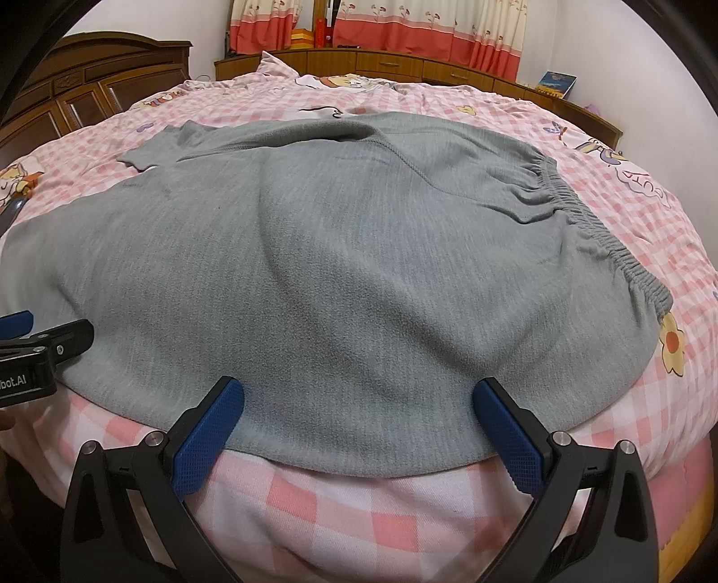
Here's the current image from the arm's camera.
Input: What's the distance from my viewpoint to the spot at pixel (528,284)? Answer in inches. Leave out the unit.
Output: 4.6
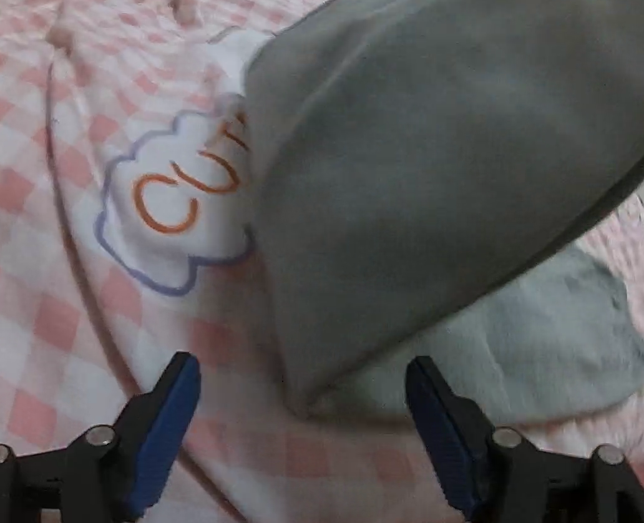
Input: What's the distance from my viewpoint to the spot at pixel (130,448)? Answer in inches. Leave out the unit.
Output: 2.7
